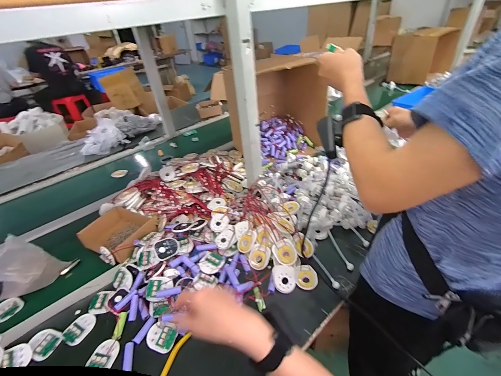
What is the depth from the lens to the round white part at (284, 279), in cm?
52.3
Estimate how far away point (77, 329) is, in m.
0.49
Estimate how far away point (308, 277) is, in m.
0.53
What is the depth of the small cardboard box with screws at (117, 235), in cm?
69.3
